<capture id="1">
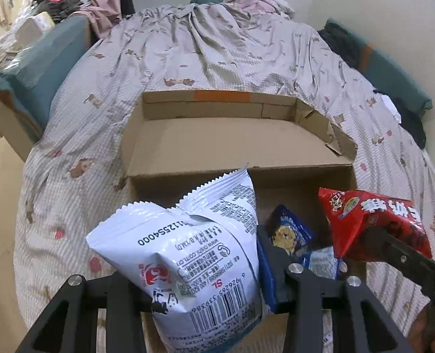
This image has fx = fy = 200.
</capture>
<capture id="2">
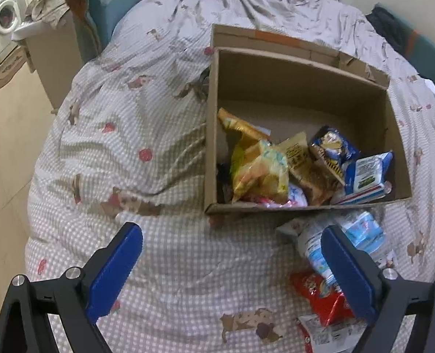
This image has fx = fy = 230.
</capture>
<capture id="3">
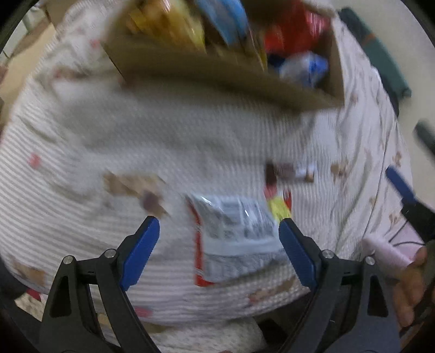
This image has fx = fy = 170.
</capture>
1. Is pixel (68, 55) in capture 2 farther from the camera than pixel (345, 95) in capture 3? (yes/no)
Yes.
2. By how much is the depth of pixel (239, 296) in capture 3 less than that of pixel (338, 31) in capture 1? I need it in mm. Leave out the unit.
672
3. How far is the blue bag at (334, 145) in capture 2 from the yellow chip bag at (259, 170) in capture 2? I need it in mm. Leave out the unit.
163
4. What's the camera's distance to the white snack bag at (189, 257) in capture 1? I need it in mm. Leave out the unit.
68
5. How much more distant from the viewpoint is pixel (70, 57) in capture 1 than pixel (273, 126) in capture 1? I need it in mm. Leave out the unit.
62
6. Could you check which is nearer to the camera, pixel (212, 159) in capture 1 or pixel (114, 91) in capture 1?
pixel (212, 159) in capture 1
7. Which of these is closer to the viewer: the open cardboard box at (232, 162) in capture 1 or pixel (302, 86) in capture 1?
open cardboard box at (232, 162) in capture 1
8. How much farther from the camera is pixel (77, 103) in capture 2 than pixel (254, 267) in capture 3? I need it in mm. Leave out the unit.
218
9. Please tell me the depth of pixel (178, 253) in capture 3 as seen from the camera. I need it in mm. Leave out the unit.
158
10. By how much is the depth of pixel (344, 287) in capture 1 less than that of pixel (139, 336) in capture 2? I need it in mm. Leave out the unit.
127
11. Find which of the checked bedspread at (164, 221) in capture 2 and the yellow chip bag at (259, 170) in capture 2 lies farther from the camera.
checked bedspread
